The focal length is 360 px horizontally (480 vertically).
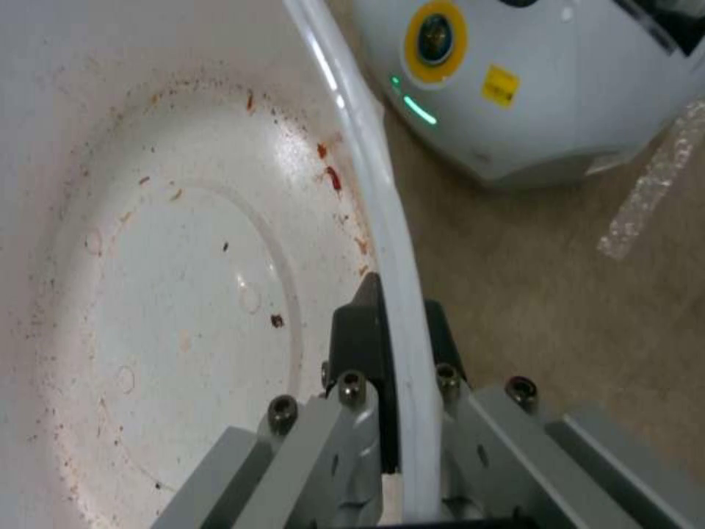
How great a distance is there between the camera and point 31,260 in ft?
0.655

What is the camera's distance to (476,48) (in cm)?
46.3

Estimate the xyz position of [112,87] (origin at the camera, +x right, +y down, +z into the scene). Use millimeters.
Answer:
(-127, -71, 190)

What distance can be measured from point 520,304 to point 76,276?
0.650m

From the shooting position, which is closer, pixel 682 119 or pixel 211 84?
pixel 211 84

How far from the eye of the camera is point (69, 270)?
0.684 ft

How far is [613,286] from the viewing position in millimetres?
616

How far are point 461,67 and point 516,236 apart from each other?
292mm

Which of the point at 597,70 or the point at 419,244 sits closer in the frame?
the point at 597,70

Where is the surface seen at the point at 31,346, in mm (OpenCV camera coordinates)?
(-181, 35, 202)

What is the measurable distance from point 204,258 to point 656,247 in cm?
71.8

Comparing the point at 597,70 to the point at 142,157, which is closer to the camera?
the point at 142,157

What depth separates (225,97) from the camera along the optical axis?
0.185 metres

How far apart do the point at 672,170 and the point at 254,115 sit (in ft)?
2.365

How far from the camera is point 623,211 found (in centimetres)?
61.5

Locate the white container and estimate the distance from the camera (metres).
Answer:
(162,279), 0.203 metres

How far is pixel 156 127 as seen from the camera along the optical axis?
199 mm

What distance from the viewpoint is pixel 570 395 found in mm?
632
